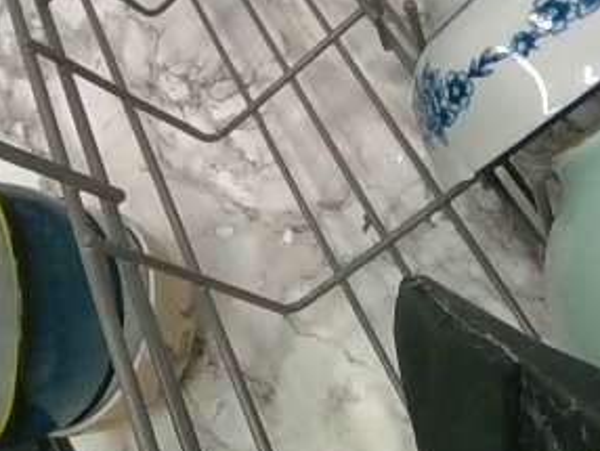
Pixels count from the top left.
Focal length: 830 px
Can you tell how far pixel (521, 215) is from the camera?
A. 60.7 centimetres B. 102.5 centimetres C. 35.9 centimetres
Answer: C
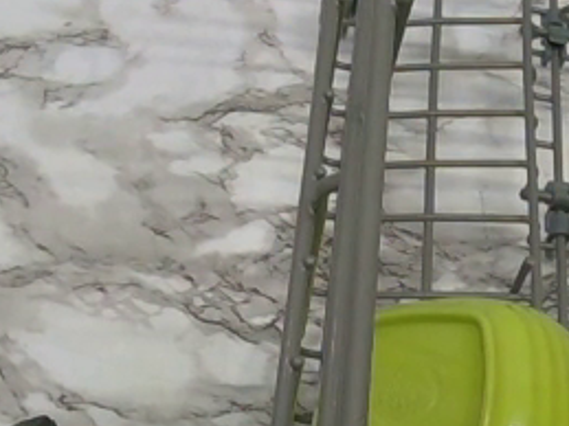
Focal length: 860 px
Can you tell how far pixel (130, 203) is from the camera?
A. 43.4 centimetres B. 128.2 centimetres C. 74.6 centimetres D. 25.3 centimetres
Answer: A
